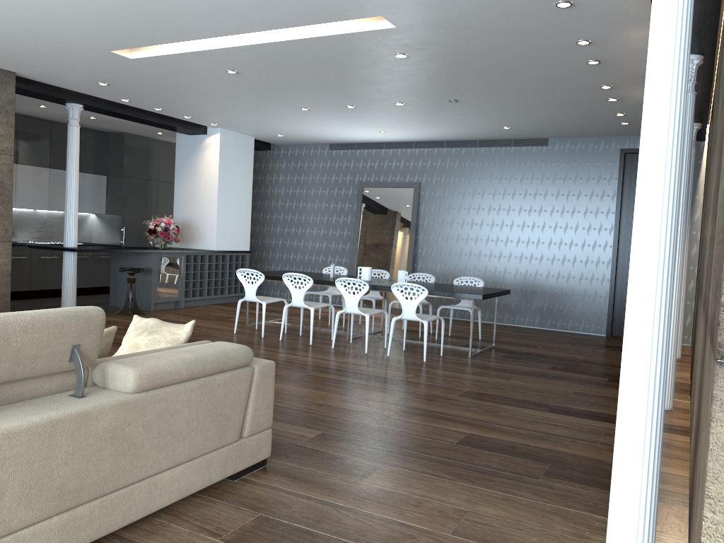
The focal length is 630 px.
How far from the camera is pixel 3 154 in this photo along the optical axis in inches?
286

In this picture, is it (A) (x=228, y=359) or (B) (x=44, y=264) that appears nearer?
(A) (x=228, y=359)

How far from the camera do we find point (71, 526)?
2.35 metres

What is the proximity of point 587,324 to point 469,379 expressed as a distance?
438 centimetres

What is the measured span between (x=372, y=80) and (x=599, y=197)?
446 cm

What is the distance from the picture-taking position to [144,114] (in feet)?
31.0

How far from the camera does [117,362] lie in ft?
8.84

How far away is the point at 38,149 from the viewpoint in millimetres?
10529

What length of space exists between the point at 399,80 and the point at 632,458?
5102mm

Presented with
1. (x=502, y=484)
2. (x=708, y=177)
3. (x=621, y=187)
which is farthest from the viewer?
(x=621, y=187)

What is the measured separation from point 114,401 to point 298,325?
20.5 feet

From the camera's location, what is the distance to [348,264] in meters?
11.5

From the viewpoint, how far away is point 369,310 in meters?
7.30

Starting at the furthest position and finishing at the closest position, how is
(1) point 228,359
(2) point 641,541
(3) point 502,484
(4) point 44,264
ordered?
(4) point 44,264 > (3) point 502,484 > (1) point 228,359 > (2) point 641,541

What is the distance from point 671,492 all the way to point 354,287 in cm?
418

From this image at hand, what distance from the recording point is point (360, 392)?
17.1 ft

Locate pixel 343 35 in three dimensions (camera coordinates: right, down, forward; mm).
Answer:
(-154, -2010, 5344)

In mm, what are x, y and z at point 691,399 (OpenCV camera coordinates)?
(2701, 1053, 5146)

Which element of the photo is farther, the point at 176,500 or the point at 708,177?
the point at 708,177

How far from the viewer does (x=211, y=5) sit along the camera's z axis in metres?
4.79

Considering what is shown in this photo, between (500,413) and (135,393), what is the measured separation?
303 cm

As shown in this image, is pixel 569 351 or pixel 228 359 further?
pixel 569 351

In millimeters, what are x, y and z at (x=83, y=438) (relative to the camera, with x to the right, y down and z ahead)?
(-1052, 631, 2365)
